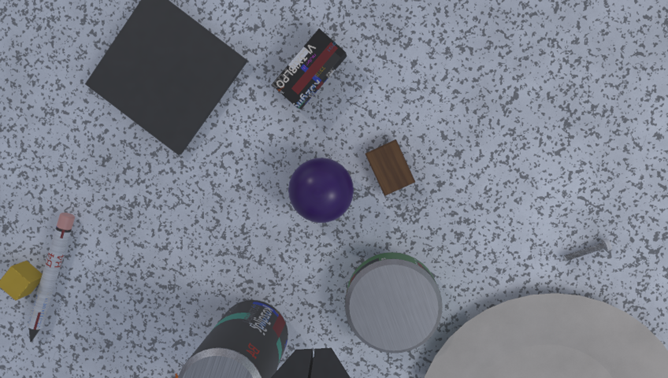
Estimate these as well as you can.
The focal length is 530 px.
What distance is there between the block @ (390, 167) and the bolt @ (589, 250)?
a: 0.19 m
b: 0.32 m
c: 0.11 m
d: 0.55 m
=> a
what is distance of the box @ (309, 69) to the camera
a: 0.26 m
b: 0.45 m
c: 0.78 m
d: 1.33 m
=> b
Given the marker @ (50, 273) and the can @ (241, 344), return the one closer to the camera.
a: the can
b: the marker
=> a
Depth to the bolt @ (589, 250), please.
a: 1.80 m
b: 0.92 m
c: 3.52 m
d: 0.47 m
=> d
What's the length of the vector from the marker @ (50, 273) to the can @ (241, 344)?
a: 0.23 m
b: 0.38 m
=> a
